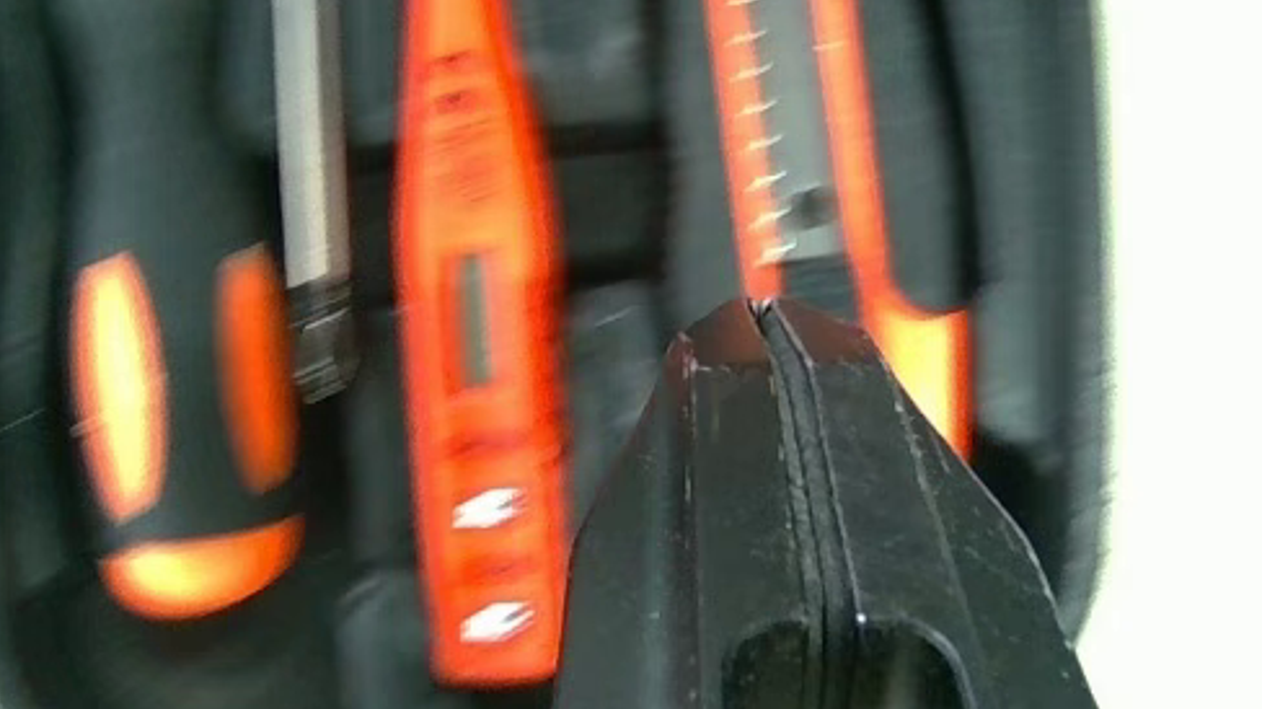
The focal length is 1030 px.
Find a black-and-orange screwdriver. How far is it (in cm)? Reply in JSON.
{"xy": [784, 216], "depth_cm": 13.0}
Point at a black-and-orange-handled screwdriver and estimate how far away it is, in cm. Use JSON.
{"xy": [479, 247], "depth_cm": 12.8}
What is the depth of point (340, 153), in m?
0.133
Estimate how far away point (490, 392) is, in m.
0.127
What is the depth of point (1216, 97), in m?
0.151
